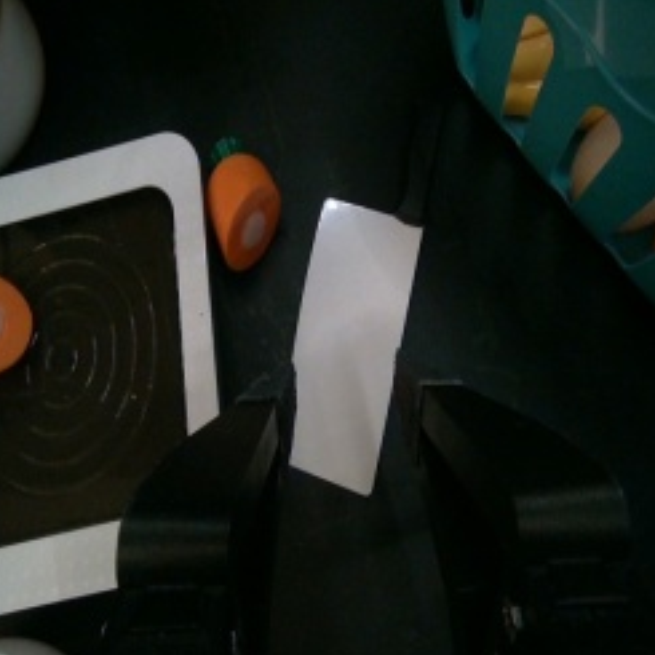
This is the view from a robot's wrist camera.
From where the picture was taken, the surface at (36, 316) is about 20.5 cm away.
Between the surface at (92, 637) and the surface at (391, 423), the distance is 15.2 cm.
From where the picture was taken, the surface at (94, 640) is about 18.5 cm away.
The photo places the surface at (28, 533) at a depth of 18.5 cm.
The distance between the lens and the surface at (92, 637) is 18.5 cm.
A straight line from the surface at (94, 640) to the surface at (36, 316) would be 11.8 cm long.
The surface at (391, 423) lies at roughly 19.1 cm from the camera.
